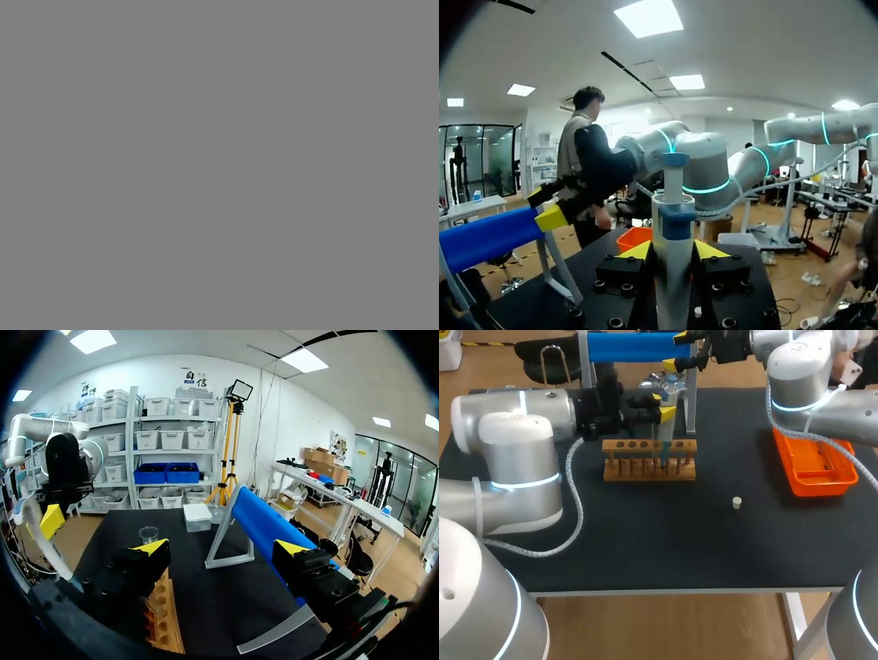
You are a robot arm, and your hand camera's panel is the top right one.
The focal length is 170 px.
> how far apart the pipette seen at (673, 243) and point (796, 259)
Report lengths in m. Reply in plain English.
distance from the pipette seen at (673, 243) to point (796, 259) is roughly 2.269 m
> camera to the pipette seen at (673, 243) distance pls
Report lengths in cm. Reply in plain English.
The pipette seen at (673, 243) is at a depth of 8.8 cm.
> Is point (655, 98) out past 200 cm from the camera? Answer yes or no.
Yes
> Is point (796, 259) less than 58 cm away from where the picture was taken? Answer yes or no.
No
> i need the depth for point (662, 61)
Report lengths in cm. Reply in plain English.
Point (662, 61) has a depth from the camera of 224.2 cm.
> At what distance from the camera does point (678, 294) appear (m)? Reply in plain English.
The depth of point (678, 294) is 0.087 m.
